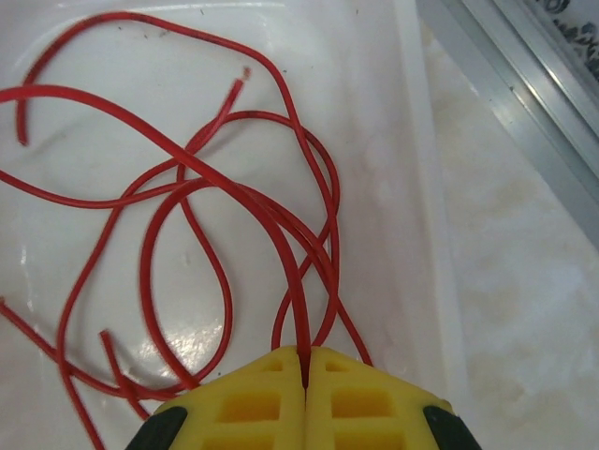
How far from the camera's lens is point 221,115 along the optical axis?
15.1 cm

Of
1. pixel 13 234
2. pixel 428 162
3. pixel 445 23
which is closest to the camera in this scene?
pixel 428 162

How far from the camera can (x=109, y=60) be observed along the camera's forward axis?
0.151m

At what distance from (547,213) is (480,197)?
3.0cm

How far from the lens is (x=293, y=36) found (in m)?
0.149

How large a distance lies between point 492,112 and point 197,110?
0.127 meters

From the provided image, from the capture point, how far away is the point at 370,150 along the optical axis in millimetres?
131

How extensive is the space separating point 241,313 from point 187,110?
0.086 m

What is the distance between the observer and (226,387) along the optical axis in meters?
0.071

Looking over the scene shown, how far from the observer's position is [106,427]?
0.145 metres

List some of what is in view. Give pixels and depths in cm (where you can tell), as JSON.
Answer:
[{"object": "red cable", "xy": [187, 169]}, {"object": "white tray", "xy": [374, 94], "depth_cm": 12.2}]

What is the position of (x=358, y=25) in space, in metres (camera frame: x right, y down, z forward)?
(0.019, -0.066, 0.119)

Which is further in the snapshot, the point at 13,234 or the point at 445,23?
the point at 445,23

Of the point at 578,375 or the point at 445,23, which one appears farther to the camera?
the point at 445,23

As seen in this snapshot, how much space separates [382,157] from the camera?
0.124 meters

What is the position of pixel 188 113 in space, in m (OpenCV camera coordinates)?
(-0.046, -0.047, 0.151)

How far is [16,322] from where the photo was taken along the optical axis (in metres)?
0.142

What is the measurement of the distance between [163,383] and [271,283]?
0.059 meters
